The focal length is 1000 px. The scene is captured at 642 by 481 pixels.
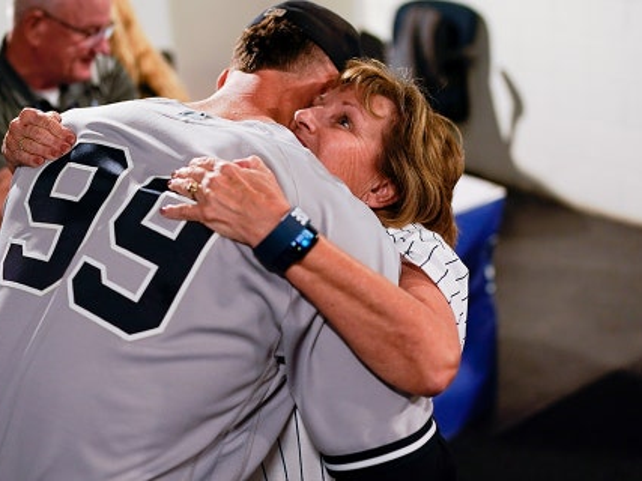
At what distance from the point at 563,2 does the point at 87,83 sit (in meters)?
2.83

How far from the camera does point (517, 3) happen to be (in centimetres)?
496

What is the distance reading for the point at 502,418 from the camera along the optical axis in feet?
10.4

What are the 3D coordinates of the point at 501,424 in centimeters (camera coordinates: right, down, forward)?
(56, 57, 314)

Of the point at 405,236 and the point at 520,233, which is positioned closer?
the point at 405,236

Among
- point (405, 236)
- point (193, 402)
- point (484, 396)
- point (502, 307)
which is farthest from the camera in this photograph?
point (502, 307)

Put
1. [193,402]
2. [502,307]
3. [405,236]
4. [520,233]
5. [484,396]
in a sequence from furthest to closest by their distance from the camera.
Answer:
1. [520,233]
2. [502,307]
3. [484,396]
4. [405,236]
5. [193,402]

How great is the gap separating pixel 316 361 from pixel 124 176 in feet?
1.15

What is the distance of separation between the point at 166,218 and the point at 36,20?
4.72 ft

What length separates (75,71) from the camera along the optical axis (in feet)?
8.48

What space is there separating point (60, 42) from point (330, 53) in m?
1.12

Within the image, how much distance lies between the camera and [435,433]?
137cm

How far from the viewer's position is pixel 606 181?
4841 millimetres

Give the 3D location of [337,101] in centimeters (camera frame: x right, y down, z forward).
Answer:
(3, -22, 156)

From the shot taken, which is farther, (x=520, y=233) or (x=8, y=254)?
(x=520, y=233)

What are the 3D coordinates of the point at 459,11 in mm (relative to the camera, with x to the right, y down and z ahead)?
(689, -1143, 5024)

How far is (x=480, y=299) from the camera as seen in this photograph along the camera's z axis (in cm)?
291

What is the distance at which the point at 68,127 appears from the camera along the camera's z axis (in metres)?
1.48

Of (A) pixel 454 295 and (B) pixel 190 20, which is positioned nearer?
(A) pixel 454 295

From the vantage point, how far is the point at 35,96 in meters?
2.49

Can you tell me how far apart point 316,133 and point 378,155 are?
10cm

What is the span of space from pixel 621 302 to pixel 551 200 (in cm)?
121

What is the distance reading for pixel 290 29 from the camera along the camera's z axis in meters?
1.61
